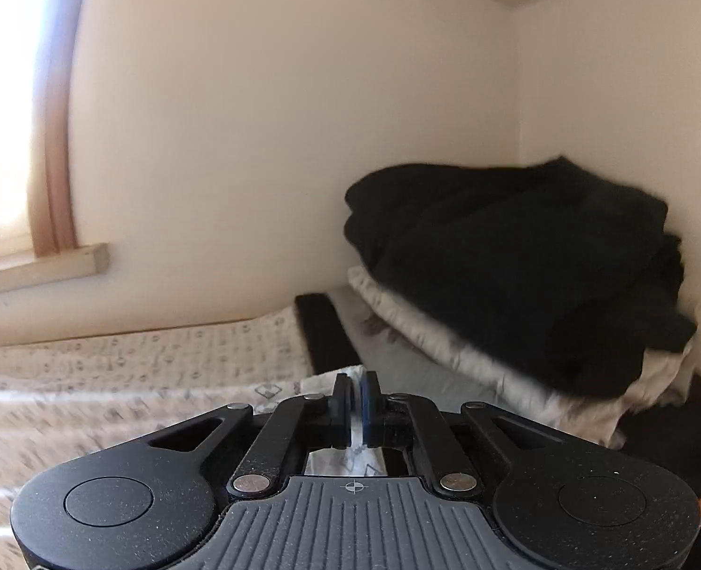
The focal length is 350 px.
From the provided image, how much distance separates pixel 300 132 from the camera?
364 millimetres

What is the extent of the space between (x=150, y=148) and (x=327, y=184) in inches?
8.16

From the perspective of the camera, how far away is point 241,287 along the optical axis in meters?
0.400

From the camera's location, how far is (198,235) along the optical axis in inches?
14.41

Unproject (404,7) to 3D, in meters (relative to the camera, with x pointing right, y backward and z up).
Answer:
(0.066, -0.339, 0.353)

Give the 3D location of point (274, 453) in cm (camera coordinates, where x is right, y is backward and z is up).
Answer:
(-1.6, -6.6, -3.5)

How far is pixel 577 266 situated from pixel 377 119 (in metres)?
0.299

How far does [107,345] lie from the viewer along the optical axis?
320 millimetres

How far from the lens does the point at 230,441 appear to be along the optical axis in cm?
7.5

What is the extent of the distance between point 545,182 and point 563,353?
8.84 inches

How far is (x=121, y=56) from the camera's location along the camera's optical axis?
268 millimetres

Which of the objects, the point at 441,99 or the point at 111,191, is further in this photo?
the point at 441,99

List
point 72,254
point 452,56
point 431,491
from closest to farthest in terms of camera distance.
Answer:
point 431,491, point 72,254, point 452,56

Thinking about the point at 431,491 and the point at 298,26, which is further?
the point at 298,26

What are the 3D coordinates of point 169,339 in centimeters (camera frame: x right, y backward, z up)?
(-19.6, -34.2, -5.7)

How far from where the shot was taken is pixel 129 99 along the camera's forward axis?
290 millimetres

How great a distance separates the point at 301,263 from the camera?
0.414 m

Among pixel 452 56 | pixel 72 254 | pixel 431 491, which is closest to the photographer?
pixel 431 491

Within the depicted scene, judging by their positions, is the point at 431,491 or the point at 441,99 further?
the point at 441,99

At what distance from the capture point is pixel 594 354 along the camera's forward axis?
14.0 centimetres

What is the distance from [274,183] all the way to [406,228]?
0.175 metres

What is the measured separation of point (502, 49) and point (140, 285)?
0.573 meters

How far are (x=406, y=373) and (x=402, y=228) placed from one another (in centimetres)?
11.6
